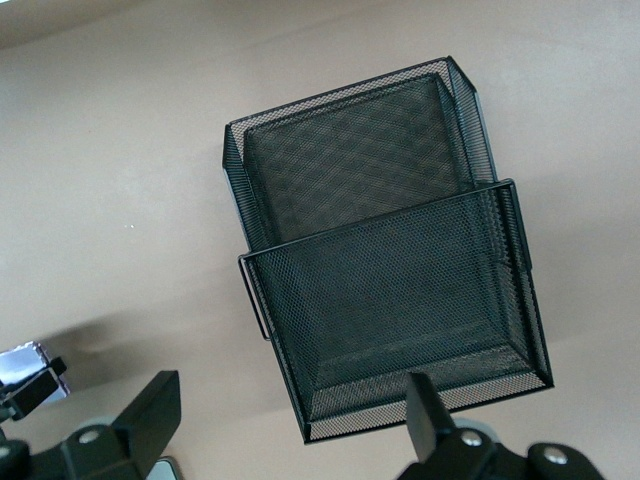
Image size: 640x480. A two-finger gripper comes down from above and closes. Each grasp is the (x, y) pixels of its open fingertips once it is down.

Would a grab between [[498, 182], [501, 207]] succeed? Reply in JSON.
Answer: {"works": false, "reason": "too_narrow"}

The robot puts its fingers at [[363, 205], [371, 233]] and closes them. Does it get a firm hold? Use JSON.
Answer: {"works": true}

